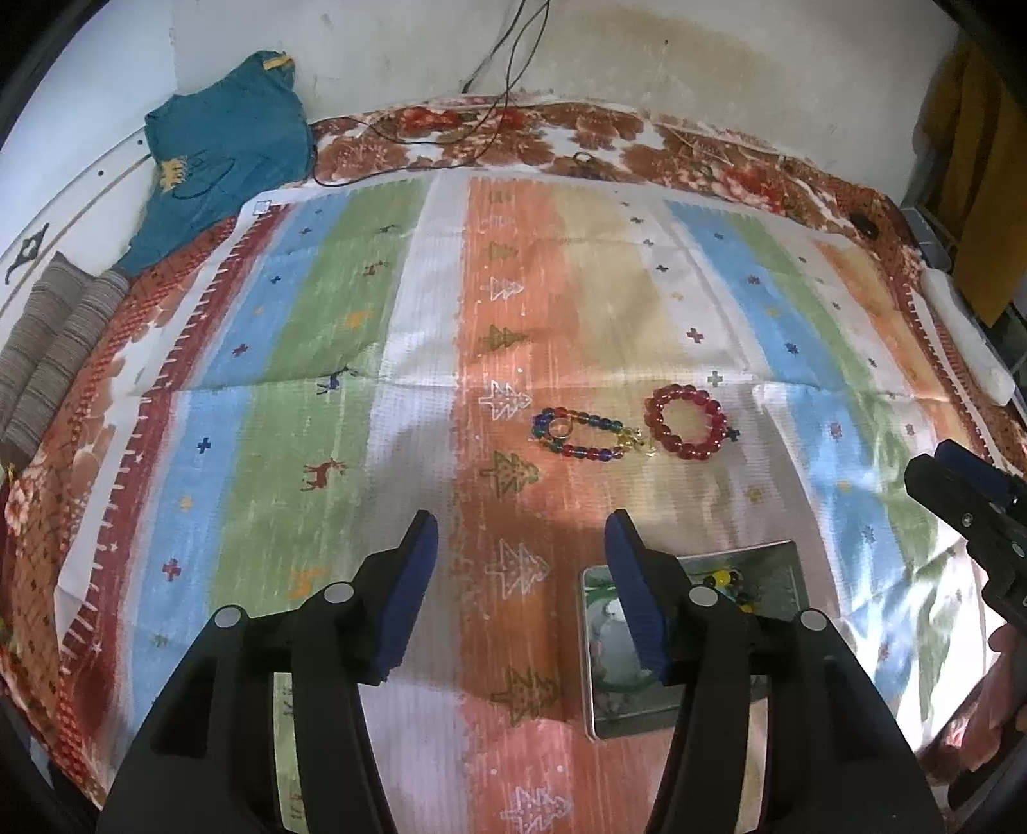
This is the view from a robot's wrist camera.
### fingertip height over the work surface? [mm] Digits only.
125

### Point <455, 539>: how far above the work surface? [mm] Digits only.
0

